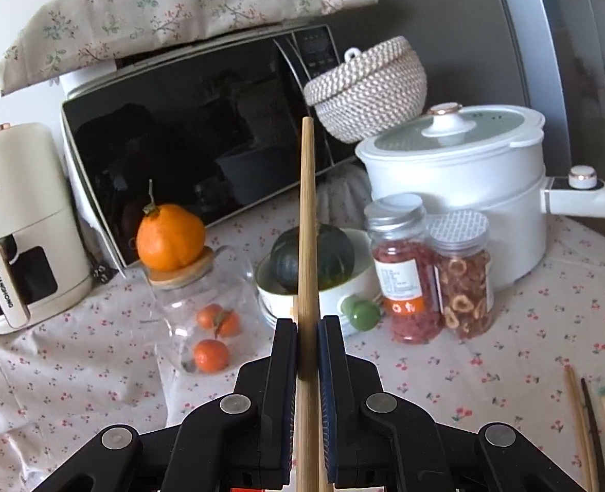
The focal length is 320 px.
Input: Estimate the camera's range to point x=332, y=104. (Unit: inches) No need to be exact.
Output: approximately 19 inches
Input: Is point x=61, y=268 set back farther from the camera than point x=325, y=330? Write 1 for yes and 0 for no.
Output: 1
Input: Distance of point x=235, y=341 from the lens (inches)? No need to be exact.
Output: approximately 19 inches
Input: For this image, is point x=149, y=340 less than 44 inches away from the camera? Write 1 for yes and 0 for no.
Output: 1
